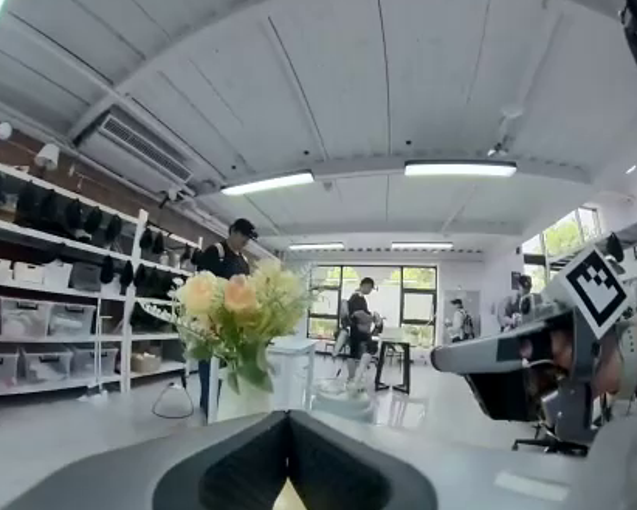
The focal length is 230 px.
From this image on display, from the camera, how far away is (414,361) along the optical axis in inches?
208.94

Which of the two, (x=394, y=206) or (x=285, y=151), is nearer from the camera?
(x=285, y=151)

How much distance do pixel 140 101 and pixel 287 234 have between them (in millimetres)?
3664

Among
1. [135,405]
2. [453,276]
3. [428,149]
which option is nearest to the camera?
[135,405]

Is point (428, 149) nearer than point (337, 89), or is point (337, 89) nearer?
point (337, 89)

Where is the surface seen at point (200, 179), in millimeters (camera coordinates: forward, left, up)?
(3258, 1741, 1211)

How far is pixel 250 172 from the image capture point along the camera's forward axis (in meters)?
3.261

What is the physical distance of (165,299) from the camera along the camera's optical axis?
250.2cm

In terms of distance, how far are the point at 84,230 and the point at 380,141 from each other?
126.07 inches

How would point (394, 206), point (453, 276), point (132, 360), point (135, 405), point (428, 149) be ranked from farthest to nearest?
point (453, 276)
point (394, 206)
point (428, 149)
point (132, 360)
point (135, 405)

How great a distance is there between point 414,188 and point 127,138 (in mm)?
3755

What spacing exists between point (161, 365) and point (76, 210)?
2139mm

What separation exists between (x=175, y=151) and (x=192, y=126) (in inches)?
18.67

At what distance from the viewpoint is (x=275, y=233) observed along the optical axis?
5.147 meters

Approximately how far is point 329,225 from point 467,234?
2.813 metres

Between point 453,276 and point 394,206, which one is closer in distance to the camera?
point 394,206

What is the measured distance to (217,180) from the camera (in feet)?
10.117

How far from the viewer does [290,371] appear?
1.201m

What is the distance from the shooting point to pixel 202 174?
3.139 m

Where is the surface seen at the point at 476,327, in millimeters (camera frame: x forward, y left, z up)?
(5272, -4087, -1692)

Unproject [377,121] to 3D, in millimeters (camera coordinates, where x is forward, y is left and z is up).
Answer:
(2344, -629, 1397)

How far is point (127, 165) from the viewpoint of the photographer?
225.5 centimetres

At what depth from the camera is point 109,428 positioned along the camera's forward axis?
3.321 feet
